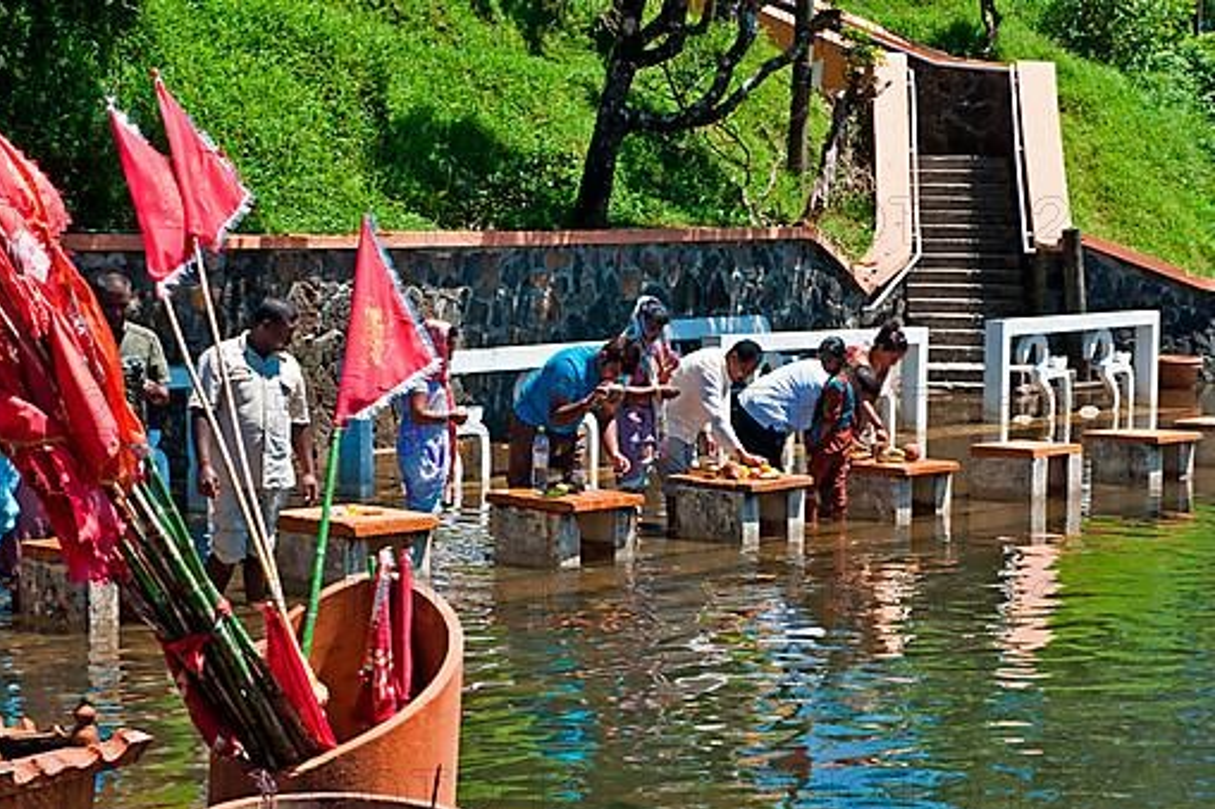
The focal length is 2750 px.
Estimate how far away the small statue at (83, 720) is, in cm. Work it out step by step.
Endpoints: (84, 699), (84, 746)
Physical size ≈ 14.3 cm
Apparent size = 746 - 699 = 47 px
Distance from the camera = focal length × physical size / apparent size = 2750 × 14.3 / 47 = 836.7 cm
